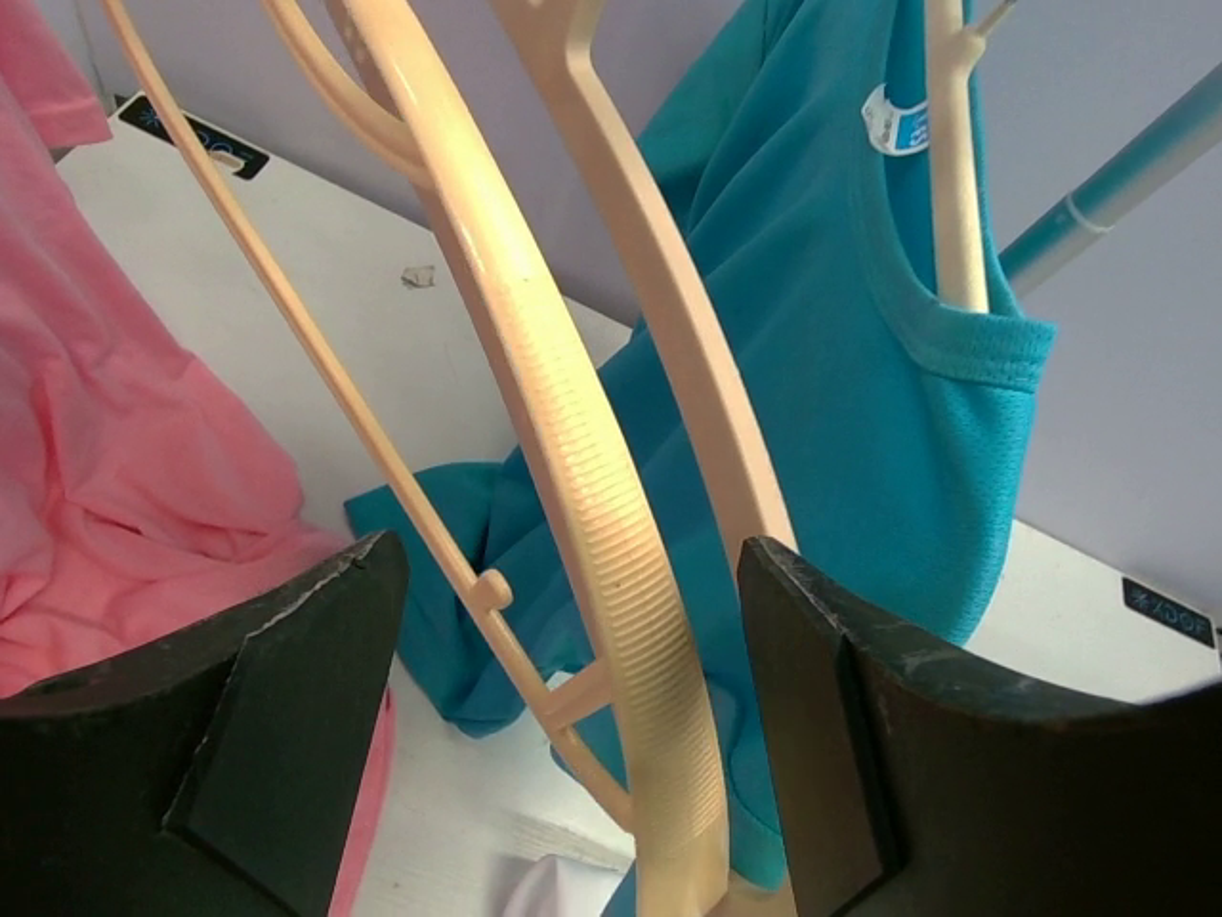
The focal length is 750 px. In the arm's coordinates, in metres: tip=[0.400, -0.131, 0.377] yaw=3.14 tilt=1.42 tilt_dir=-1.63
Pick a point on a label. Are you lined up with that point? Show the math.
Label: at (898, 132)
Going straight down, the gripper lands at: (569, 549)
Error right in the picture: about 0.094 m
Error up in the picture: about 0.142 m
Picture right, in the arm's axes = (cos(yaw), sin(yaw)) = (cos(3.14), sin(3.14)) = (-1.000, 0.002)
Picture up, in the arm's axes = (-sin(yaw), cos(yaw)) = (-0.002, -1.000)
Move = error right * picture right + error up * picture up = 0.094 * (-1.000, 0.002) + 0.142 * (-0.002, -1.000) = (-0.094, -0.142) m
Target = tip + move = (0.400, -0.131) + (-0.094, -0.142) = (0.306, -0.273) m
Length of the move = sqrt((-0.094)^2 + (-0.142)^2) = 0.170 m
Lined up (within 0.02 m)? 0.170 >= 0.02, so no
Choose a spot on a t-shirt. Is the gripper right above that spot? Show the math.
T-shirt: at (892, 396)
Going straight down, the gripper lands at: (569, 549)
Error right in the picture: about 0.075 m
Error up in the picture: about 0.045 m
Picture right, in the arm's axes = (cos(yaw), sin(yaw)) = (cos(3.14), sin(3.14)) = (-1.000, 0.002)
Picture up, in the arm's axes = (-sin(yaw), cos(yaw)) = (-0.002, -1.000)
Move = error right * picture right + error up * picture up = 0.075 * (-1.000, 0.002) + 0.045 * (-0.002, -1.000) = (-0.075, -0.045) m
Target = tip + move = (0.400, -0.131) + (-0.075, -0.045) = (0.325, -0.176) m
Length of the move = sqrt((-0.075)^2 + (-0.045)^2) = 0.087 m
Lined up (within 0.02 m)? 0.087 >= 0.02, so no
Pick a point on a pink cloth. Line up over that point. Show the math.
Pink cloth: at (149, 501)
Going straight down, the gripper lands at: (569, 549)
Error right in the picture: about -0.155 m
Error up in the picture: about 0.148 m
Picture right, in the arm's axes = (cos(yaw), sin(yaw)) = (cos(3.14), sin(3.14)) = (-1.000, 0.002)
Picture up, in the arm's axes = (-sin(yaw), cos(yaw)) = (-0.002, -1.000)
Move = error right * picture right + error up * picture up = -0.155 * (-1.000, 0.002) + 0.148 * (-0.002, -1.000) = (0.155, -0.148) m
Target = tip + move = (0.400, -0.131) + (0.155, -0.148) = (0.555, -0.279) m
Length of the move = sqrt(0.155^2 + (-0.148)^2) = 0.214 m
Lined up before the move (within 0.02 m)? 0.214 >= 0.02, so no
